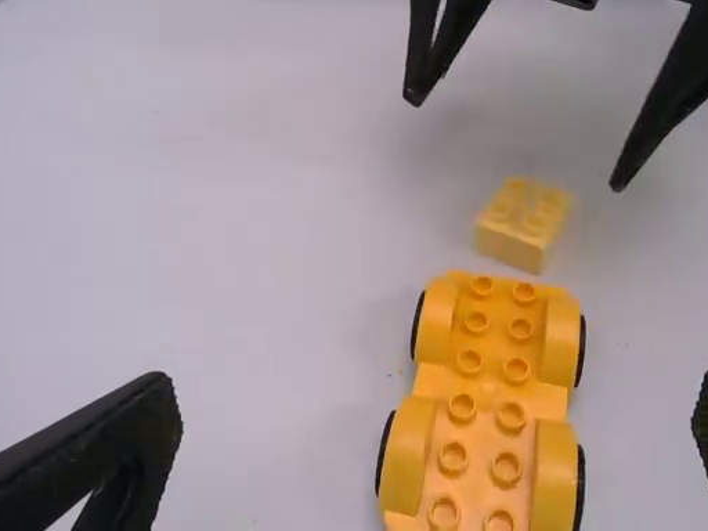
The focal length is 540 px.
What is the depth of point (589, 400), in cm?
20.0
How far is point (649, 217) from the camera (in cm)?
26.4
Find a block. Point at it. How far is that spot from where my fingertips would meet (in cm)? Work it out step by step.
Where the fingertips would meet: pixel (439, 400), depth: about 9.5 cm
Block: pixel (523, 223), depth: about 23.7 cm
Ahead = object depth - fingertip depth = 23.7 - 9.5 = 14.2 cm
Right of the fingertips: about 3.8 cm
Down from the fingertips: about -2.6 cm
Distance = sqrt(ahead^2 + right^2 + down^2) = sqrt(14.2^2 + 3.8^2 + (-2.6)^2) = 14.9 cm
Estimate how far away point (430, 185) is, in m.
0.281
